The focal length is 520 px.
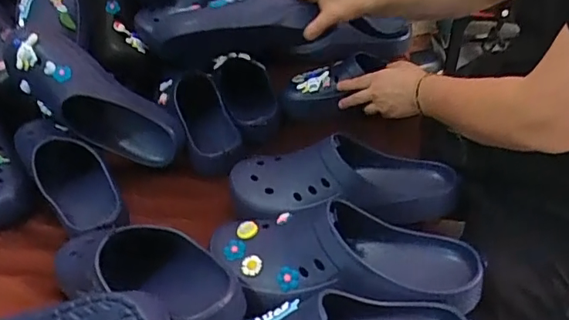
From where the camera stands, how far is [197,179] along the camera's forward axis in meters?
0.801

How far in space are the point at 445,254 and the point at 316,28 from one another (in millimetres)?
410

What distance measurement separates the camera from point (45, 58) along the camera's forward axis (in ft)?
2.604

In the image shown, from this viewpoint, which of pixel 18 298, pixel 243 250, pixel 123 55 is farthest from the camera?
pixel 123 55

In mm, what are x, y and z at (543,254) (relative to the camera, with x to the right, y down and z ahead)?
(315, 114, 626)

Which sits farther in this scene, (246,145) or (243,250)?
(246,145)

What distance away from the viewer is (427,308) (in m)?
0.521

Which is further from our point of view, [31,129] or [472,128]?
[31,129]

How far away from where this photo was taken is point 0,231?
77.9 cm

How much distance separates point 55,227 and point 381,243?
0.497 m

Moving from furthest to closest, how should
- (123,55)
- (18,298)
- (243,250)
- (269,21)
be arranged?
1. (123,55)
2. (269,21)
3. (18,298)
4. (243,250)

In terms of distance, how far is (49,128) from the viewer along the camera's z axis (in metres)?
0.852

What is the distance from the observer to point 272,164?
713 millimetres

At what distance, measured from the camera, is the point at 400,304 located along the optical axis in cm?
51.9

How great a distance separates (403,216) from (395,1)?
1.263 feet

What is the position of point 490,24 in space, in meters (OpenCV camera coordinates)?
(0.860, -0.567, 2.168)

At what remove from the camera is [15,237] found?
2.583 feet

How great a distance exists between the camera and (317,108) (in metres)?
0.871

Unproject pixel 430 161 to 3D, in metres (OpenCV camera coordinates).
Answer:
(0.199, 0.002, 0.704)

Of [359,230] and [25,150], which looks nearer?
[359,230]

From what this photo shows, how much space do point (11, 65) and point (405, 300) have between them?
2.258 feet

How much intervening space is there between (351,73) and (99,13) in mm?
467

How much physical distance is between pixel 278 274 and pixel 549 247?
1.090 feet
